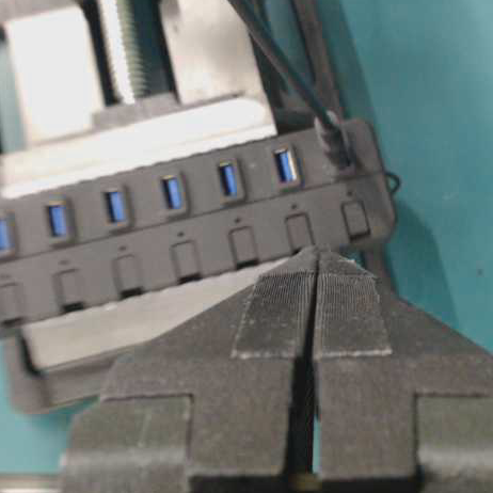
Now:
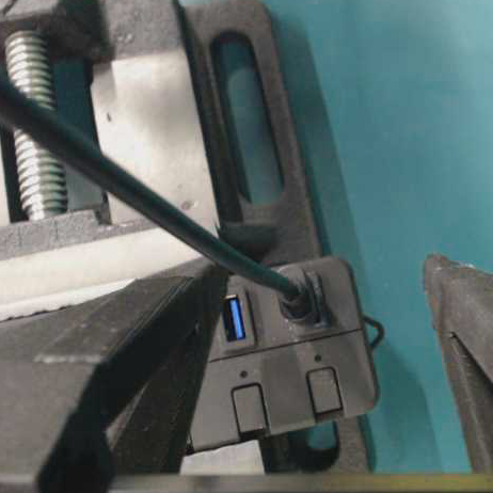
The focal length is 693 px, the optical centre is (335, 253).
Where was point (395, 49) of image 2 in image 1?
out of view
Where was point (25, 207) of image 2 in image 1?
[115, 94]
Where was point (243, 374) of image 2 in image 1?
[294, 206]
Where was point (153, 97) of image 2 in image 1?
[209, 11]
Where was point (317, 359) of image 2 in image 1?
[349, 194]
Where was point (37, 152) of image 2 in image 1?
[126, 54]
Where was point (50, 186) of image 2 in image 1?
[137, 79]
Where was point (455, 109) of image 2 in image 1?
[454, 14]
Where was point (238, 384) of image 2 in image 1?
[290, 214]
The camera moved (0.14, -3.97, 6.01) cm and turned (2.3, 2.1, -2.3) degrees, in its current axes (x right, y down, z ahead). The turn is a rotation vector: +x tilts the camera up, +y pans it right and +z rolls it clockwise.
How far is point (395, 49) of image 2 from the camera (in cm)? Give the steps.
Same point in image 1: out of view, so can't triangulate
Estimated depth ≈ 26.9 cm
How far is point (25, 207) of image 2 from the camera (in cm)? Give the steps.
Same point in image 1: (115, 94)
Lens distortion: small
With the camera's turn undone = (115, 94) rotated by (-2.3, -2.1, 2.3) degrees = (95, 112)
Parallax in y = 112 − 207 = -95 px
Pixels from centre = 112 − 253 = -141 px
Depth = (focal length × move down − pixels from centre × move ahead) / parallax = (693 × (-3.97) − (-141) × 6.01) / (-95) = (-2751.21 − (-847.41)) / (-95) = -1903.8 / (-95) = 20.0 cm
